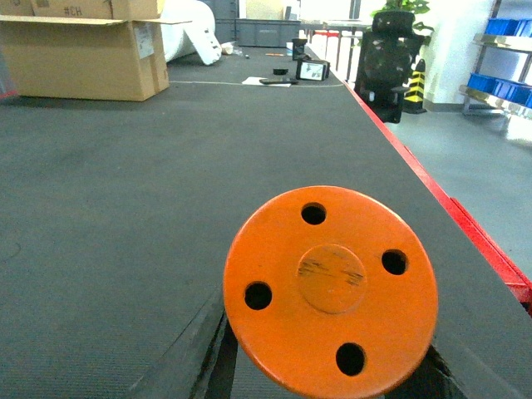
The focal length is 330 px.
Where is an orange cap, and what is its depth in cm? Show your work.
Location: (331, 287)
Opposite edges: (224, 292), (436, 292)
Apparent size = 436 − 224 = 212 px
Actual size ≈ 4.4 cm
Depth = focal length × actual size ÷ apparent size = 330 × 4.4 ÷ 212 = 6.8 cm
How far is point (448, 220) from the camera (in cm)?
54.4
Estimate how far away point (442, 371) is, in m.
0.063
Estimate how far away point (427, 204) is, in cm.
59.2
